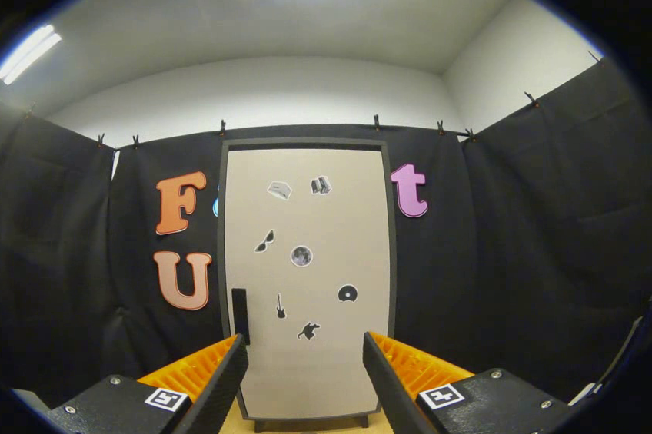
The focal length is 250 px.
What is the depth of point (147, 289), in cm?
97.2
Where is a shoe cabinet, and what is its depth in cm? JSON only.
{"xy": [308, 284], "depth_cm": 48.4}
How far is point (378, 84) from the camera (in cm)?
174.4
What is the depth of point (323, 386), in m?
0.463
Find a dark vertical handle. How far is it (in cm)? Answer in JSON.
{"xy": [240, 314], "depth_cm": 45.6}
